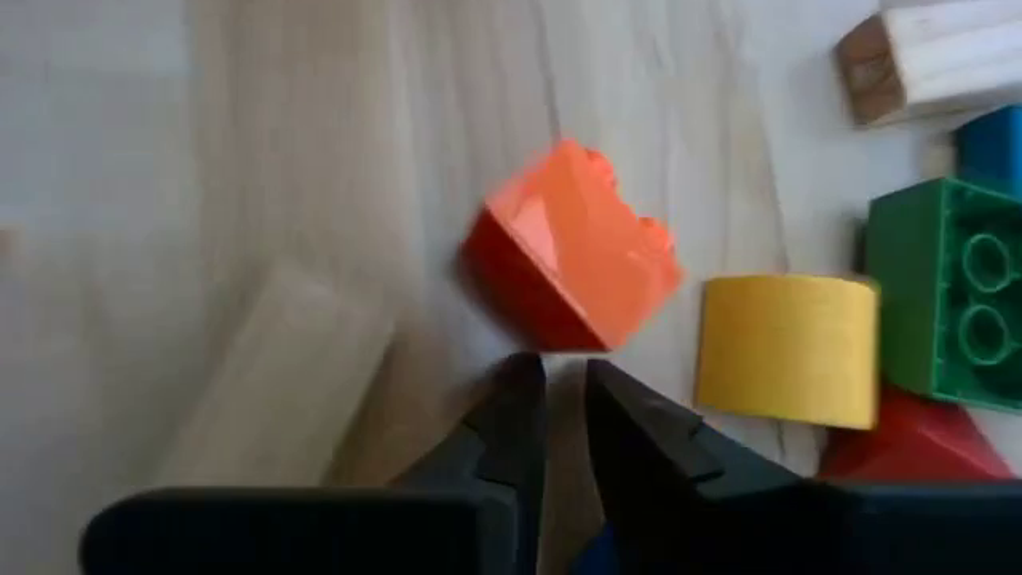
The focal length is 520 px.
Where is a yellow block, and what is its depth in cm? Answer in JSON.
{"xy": [788, 348], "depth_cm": 10.3}
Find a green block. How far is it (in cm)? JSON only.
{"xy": [950, 288], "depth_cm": 11.4}
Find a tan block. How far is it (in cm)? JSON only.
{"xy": [272, 398], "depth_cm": 10.2}
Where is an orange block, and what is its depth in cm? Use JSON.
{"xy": [572, 262], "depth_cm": 8.4}
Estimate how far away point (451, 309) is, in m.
0.11
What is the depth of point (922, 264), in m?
0.11
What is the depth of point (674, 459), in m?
0.06
